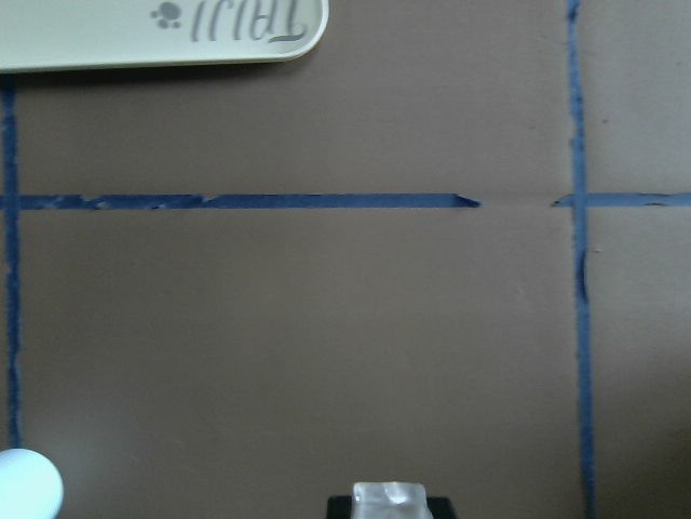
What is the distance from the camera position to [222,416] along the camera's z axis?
0.343 m

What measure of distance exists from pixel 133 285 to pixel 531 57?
1.064 feet

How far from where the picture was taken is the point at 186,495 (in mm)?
341

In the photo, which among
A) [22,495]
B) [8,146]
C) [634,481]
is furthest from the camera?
[634,481]

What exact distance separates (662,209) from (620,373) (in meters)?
0.124

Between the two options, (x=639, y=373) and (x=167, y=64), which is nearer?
(x=167, y=64)

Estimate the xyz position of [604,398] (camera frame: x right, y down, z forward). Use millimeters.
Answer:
(186, 102, 361)

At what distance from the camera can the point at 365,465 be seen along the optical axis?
34.9 centimetres

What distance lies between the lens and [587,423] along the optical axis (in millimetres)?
360

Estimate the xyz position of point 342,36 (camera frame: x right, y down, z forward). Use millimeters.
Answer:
(-3, -156, 352)

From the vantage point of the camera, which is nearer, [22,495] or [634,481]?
[22,495]

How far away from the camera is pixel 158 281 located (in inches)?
13.44

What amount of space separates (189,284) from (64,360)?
0.098m

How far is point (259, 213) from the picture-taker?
34.6cm

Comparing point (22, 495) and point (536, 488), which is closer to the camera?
point (22, 495)

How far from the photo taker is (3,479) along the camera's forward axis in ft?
0.938

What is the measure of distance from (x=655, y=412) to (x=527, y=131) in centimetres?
22.5

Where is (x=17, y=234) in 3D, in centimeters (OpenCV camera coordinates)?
(-22.2, -1.6, 33.6)

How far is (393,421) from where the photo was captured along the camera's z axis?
0.351m

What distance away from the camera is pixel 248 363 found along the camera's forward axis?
0.345 metres

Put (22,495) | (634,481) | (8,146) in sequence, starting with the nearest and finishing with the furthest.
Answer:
(22,495), (8,146), (634,481)

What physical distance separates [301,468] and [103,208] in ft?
0.737

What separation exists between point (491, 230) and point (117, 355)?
10.79 inches
